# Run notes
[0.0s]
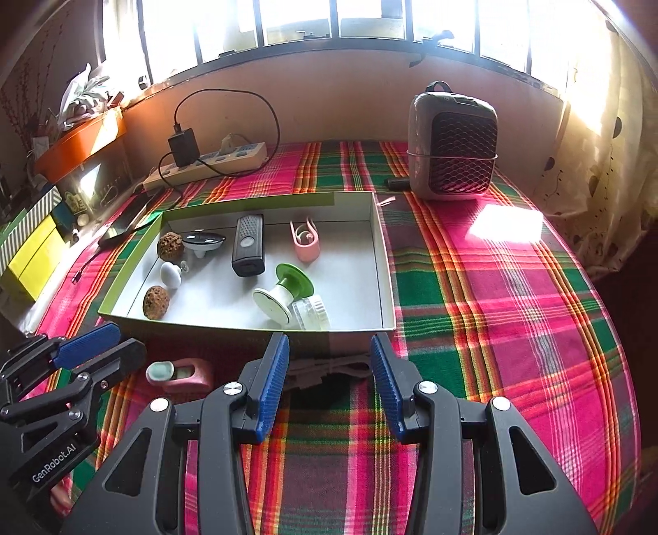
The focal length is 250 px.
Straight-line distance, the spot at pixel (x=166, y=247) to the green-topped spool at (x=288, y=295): 15.2 cm.
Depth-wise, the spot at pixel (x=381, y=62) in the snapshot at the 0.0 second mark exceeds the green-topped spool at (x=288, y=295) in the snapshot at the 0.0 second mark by 16.2 cm.
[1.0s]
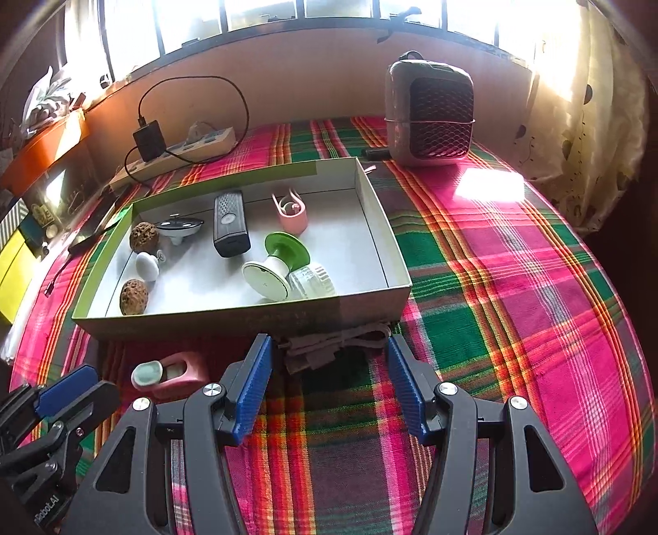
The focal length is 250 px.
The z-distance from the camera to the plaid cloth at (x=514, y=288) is 15.4 cm.
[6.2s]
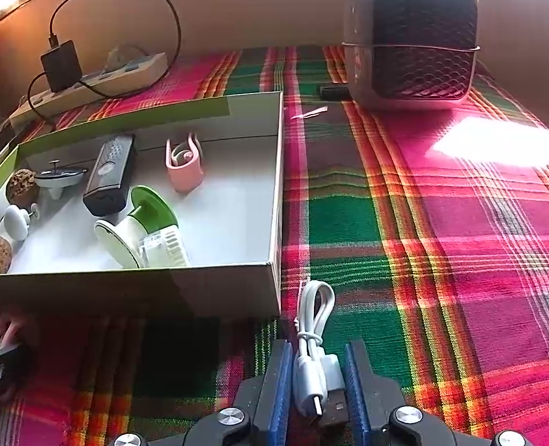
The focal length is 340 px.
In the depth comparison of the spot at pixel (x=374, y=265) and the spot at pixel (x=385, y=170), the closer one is the spot at pixel (x=374, y=265).
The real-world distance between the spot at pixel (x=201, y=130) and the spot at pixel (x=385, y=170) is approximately 13.1 cm.
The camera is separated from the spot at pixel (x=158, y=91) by 36.1 cm.
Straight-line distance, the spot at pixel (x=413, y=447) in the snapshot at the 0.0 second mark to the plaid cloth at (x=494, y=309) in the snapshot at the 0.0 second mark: 12.6 cm.
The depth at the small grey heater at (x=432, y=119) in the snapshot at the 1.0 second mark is 21.7 cm.
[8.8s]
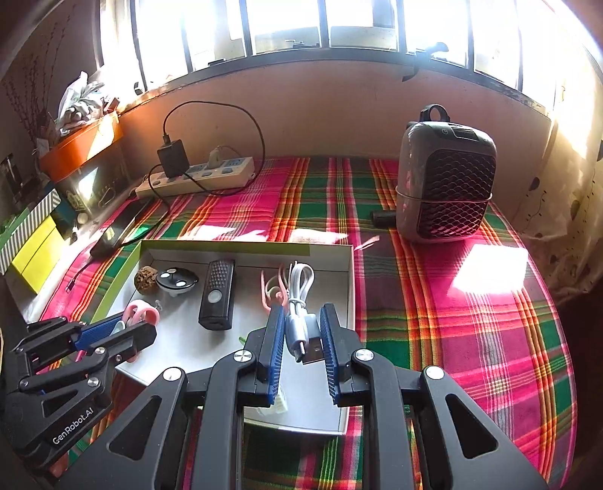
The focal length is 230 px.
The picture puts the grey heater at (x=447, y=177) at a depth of 17.3 cm.
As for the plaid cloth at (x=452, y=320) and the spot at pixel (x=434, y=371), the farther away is the plaid cloth at (x=452, y=320).
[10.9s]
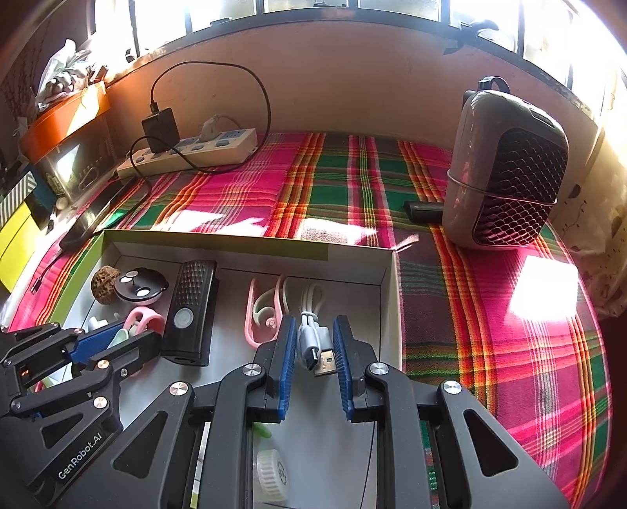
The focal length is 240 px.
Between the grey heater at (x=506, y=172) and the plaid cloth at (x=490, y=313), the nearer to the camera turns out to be the grey heater.
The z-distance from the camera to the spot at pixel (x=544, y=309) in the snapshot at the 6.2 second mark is 12.2 cm.
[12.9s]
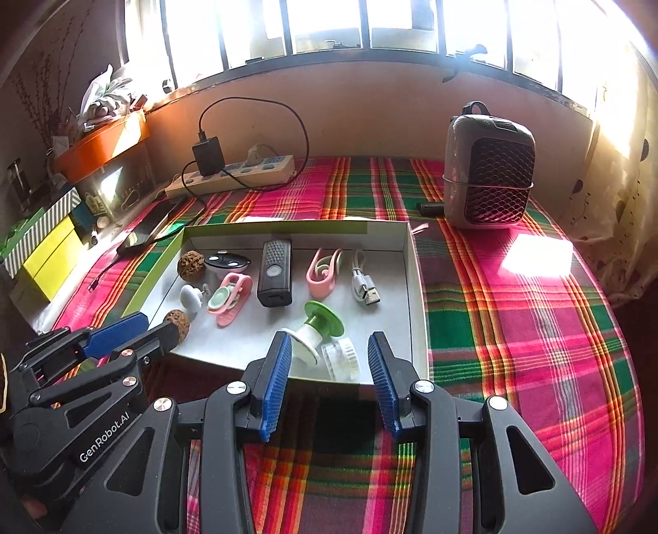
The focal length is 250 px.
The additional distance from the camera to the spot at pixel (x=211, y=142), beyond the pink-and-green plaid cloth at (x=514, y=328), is 20.5 cm.
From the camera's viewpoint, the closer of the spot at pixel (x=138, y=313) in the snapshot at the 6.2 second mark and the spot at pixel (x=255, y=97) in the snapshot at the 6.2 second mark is the spot at pixel (x=138, y=313) in the snapshot at the 6.2 second mark.
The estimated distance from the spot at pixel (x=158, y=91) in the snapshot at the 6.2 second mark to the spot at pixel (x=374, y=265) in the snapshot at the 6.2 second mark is 32.8 cm.
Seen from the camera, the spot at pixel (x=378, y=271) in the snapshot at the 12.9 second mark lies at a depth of 22.3 cm.
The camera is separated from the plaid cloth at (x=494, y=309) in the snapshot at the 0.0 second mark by 17.3 cm.
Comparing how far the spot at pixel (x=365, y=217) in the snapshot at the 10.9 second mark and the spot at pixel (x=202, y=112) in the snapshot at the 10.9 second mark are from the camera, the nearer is the spot at pixel (x=365, y=217) in the snapshot at the 10.9 second mark.
